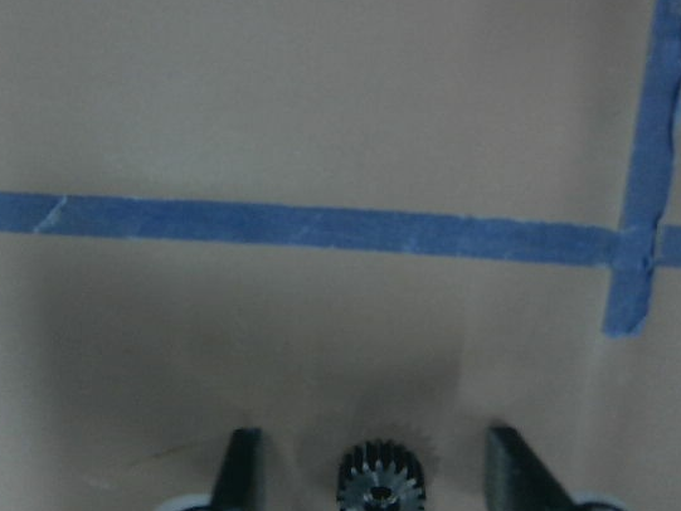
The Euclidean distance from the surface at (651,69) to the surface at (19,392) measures 17 centimeters.
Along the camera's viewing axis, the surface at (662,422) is 15 centimeters out.
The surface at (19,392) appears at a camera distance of 15 centimeters.
